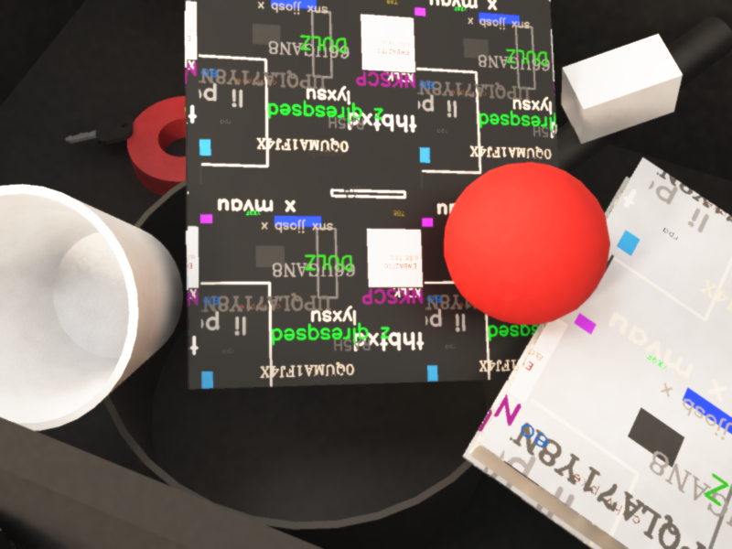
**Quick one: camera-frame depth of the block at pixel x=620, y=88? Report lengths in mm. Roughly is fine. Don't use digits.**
Four hundred thirty-two millimetres.

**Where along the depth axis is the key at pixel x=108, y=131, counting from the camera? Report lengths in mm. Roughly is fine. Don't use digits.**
Five hundred eighty-nine millimetres.

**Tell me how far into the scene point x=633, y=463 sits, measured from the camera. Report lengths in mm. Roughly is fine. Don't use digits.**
Three hundred fifty-one millimetres.

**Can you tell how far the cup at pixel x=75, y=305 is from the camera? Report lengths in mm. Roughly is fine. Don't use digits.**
Four hundred two millimetres.

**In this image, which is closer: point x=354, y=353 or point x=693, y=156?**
Point x=354, y=353.

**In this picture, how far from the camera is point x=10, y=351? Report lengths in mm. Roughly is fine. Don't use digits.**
Three hundred sixty-nine millimetres.

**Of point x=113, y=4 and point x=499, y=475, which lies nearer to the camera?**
Point x=499, y=475.

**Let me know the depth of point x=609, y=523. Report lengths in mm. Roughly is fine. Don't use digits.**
Three hundred thirty-five millimetres.

